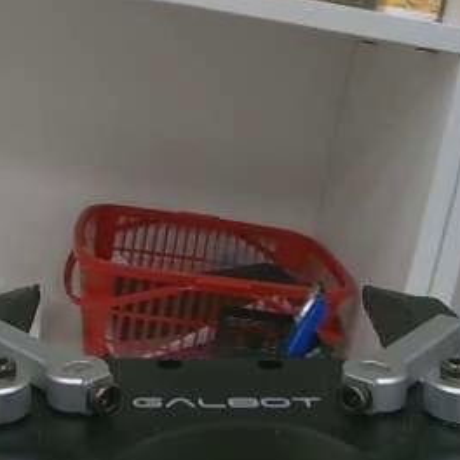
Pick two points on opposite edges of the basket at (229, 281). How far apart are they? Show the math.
Physical size ≈ 27.3 cm
Edges: (65, 281), (352, 281)
Size in pixels = 352 − 65 = 287 px
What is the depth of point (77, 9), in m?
0.695
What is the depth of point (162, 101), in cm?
71.8
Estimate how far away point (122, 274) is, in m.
0.552
